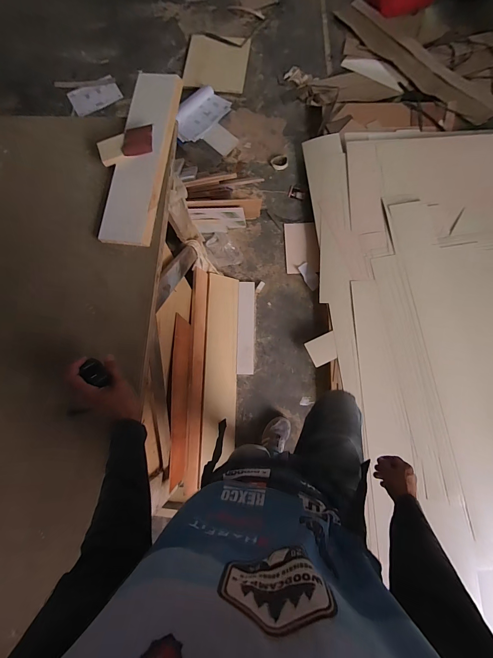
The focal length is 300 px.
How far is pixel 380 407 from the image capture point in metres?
1.255

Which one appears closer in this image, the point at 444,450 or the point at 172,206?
the point at 172,206

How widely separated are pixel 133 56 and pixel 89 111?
1.489 ft

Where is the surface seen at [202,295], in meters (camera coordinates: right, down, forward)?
(-0.199, -0.151, 1.346)

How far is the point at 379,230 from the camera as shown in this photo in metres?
1.416

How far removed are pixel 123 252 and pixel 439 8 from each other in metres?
2.352

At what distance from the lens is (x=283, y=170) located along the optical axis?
1579mm

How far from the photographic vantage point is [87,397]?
1.673 ft

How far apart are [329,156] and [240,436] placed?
145.2cm

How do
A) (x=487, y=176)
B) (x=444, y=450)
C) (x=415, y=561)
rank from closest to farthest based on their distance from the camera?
(x=415, y=561) < (x=444, y=450) < (x=487, y=176)

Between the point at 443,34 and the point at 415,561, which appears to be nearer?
the point at 415,561

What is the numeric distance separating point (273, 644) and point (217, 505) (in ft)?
0.741

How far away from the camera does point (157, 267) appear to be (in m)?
0.692

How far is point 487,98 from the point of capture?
1585mm

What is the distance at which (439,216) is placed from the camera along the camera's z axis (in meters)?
1.405

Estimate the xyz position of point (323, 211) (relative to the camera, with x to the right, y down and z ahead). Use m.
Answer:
(0.382, -0.583, 1.470)

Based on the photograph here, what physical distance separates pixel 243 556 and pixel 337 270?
4.138ft

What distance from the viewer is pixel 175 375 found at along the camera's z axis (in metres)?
1.072

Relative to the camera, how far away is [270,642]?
227mm

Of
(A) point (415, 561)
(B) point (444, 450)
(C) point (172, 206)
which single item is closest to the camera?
(A) point (415, 561)

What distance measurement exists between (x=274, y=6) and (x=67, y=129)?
181.3 centimetres

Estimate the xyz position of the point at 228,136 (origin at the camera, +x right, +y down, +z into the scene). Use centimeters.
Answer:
(-9.6, -103.9, 160.7)

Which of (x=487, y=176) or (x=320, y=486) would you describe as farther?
(x=487, y=176)
